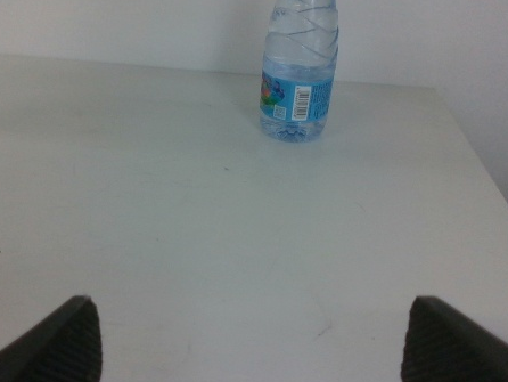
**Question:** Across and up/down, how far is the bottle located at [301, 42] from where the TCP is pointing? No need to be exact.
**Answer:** 54 mm to the right, 43 mm up

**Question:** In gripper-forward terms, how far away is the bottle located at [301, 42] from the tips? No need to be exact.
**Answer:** 354 mm

